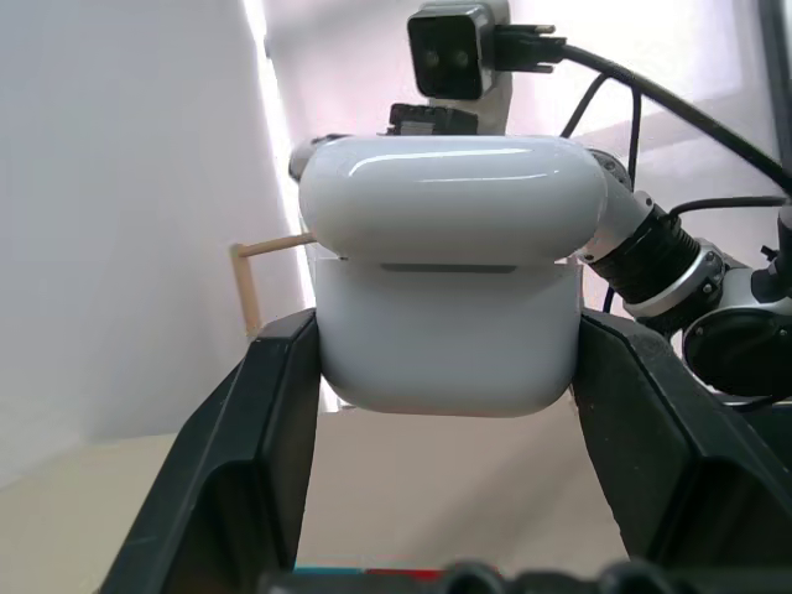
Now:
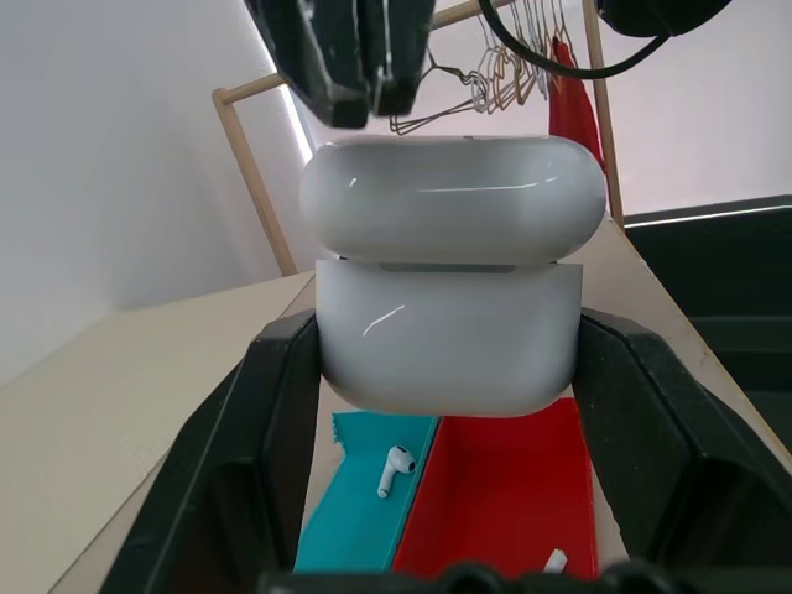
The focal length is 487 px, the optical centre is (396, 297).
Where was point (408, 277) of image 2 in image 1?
moved
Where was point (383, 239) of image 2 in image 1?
moved
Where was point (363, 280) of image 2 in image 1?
moved
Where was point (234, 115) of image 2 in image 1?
[247, 267]
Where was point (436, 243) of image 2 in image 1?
moved
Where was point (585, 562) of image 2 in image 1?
out of view
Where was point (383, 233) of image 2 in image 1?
moved
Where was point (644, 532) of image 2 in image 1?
on the gripper
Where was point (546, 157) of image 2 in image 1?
moved
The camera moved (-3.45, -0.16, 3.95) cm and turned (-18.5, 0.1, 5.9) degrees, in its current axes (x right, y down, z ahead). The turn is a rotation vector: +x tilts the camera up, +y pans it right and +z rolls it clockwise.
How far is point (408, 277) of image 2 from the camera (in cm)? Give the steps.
Match in image 1: it moved, so can't triangulate
Depth by eye ≈ 8.8 cm
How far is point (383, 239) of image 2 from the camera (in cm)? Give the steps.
Match in image 1: it moved, so can't triangulate
Depth by eye ≈ 8.0 cm
